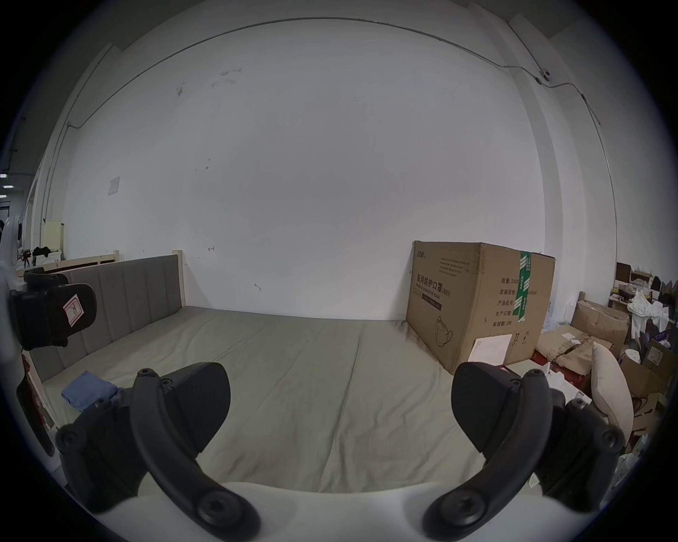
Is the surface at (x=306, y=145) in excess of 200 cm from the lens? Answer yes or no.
no

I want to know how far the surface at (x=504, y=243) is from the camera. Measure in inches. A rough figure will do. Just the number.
45

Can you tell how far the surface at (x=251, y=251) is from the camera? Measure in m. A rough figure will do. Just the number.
1.12

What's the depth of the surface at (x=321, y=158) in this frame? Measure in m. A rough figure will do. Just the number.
1.06

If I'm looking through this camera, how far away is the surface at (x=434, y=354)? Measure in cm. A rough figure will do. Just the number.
78

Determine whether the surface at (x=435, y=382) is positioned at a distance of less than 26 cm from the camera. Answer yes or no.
no

